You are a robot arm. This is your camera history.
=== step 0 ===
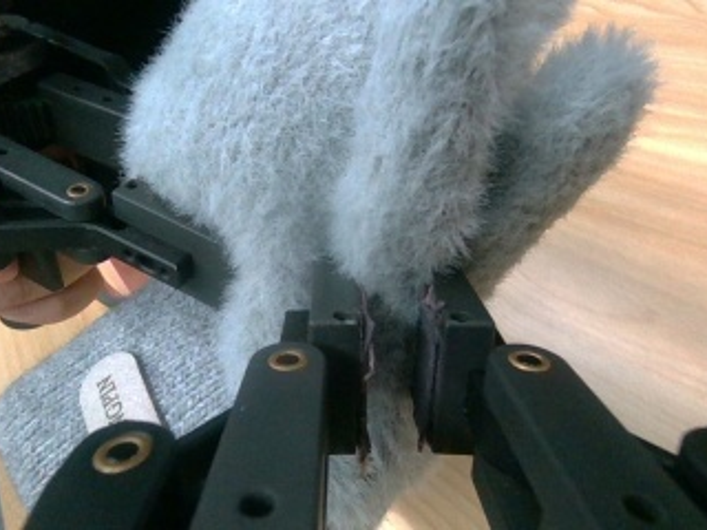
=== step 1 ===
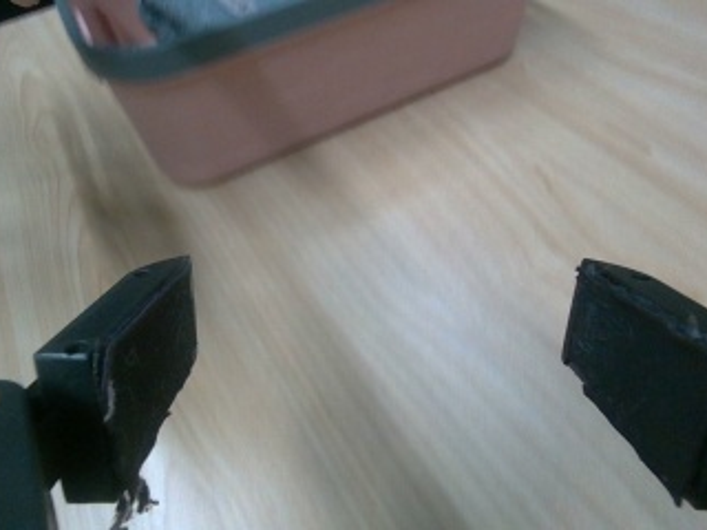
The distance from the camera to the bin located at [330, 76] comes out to 250 millimeters.
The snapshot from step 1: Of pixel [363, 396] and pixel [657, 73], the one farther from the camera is pixel [657, 73].
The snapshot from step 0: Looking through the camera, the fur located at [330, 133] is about 103 millimeters away.
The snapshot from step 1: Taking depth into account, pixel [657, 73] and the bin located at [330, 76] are 211 millimeters apart.
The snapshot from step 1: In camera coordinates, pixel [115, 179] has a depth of 273 millimeters.
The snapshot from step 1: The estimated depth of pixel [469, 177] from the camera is 263 millimeters.
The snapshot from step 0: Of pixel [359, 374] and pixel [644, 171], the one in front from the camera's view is pixel [359, 374].
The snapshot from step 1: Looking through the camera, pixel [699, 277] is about 222 millimeters away.
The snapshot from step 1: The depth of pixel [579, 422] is 187 millimeters.
